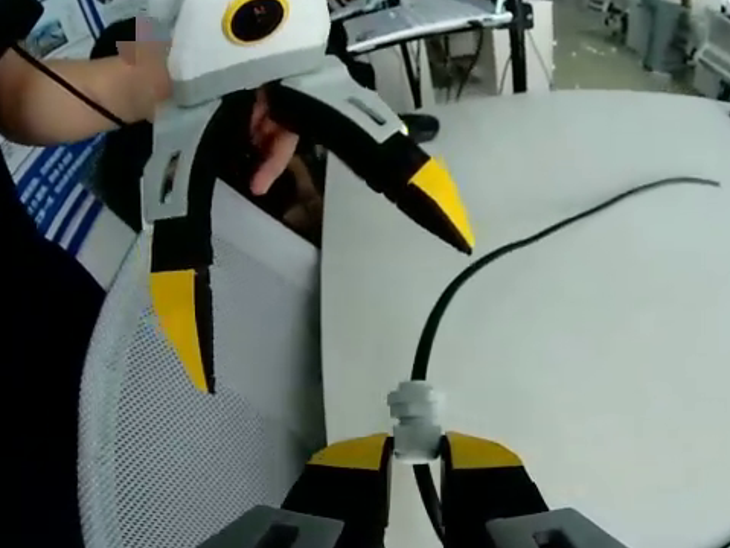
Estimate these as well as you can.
### What distance separates pixel 209,355 from the camera?
0.118 m

### Say the depth of pixel 422,250.
0.313 m

### How far does pixel 515,286 sit from pixel 422,250?
0.098 m

### What's the range from the camera to pixel 592,156?
0.324 m

### Measure pixel 209,355 to pixel 268,486, straight line.
0.173 m

